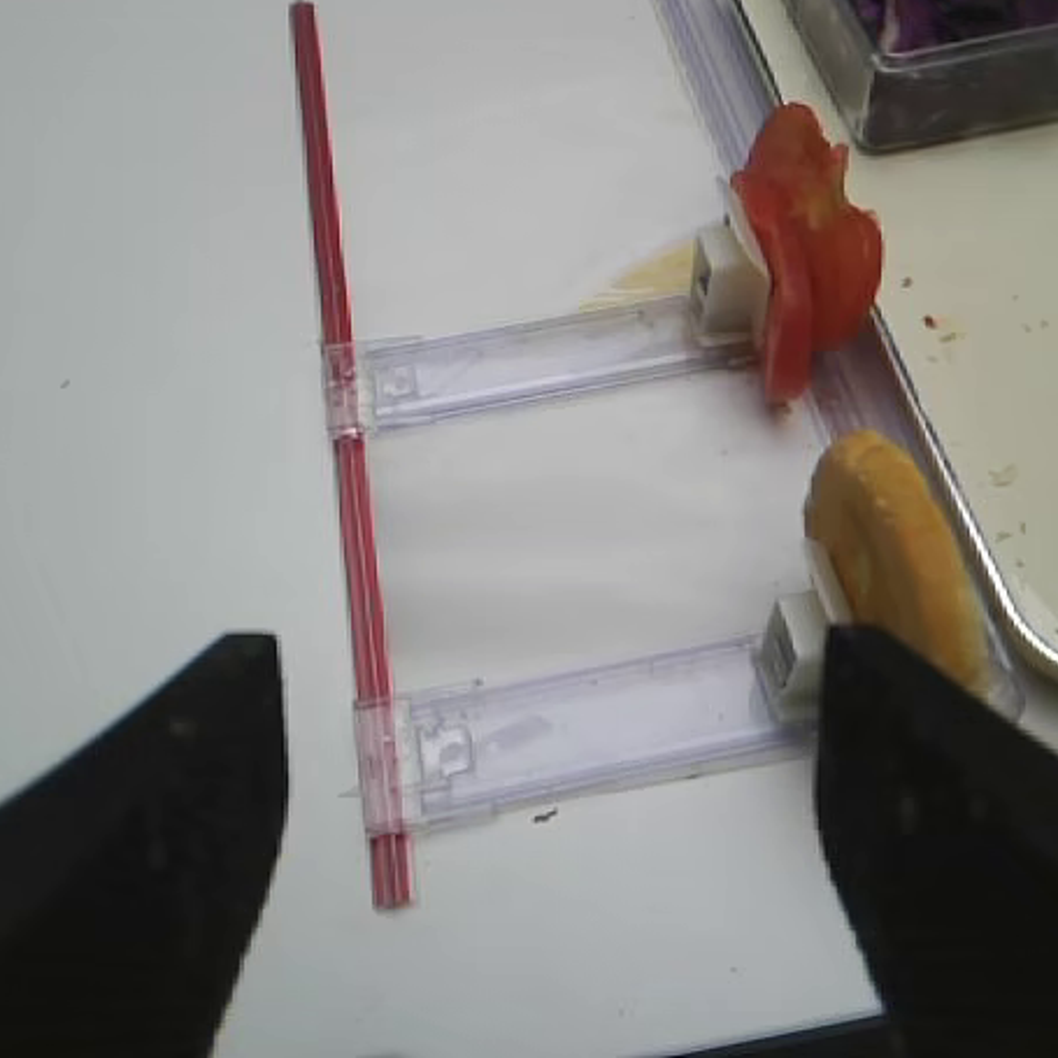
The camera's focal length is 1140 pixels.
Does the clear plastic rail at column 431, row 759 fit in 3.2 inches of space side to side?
Yes.

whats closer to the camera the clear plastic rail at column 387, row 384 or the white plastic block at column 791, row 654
white plastic block

